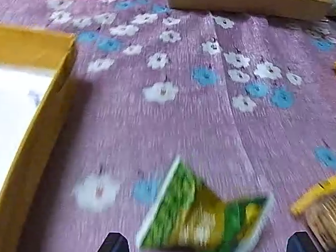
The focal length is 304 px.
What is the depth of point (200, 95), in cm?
23.8
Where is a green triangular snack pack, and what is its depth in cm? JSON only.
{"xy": [205, 220], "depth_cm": 14.6}
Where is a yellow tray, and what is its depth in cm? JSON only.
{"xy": [26, 151], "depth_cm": 13.0}
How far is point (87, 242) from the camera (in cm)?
15.0
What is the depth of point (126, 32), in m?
0.261
